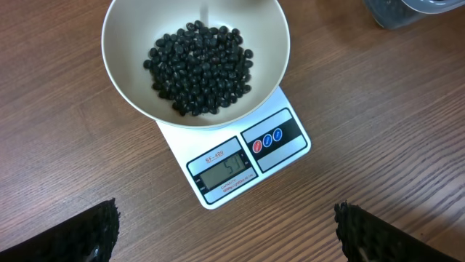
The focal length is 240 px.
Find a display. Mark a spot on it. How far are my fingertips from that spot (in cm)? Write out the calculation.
Where the fingertips would meet: at (230, 215), depth ≈ 9.5 cm
Display: at (231, 166), depth ≈ 27.9 cm
Ahead = object depth - fingertip depth = 27.9 - 9.5 = 18.4 cm
Right of the fingertips ≈ -0.1 cm
Down from the fingertips ≈ 0.7 cm
Total distance = √(ahead² + right² + down²) = √(18.4² + (-0.1)² + 0.7²) = 18.4 cm
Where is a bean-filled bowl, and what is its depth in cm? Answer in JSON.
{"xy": [191, 94], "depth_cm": 26.0}
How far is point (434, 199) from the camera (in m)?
0.310
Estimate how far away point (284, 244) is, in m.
0.287
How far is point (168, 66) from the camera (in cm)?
26.5
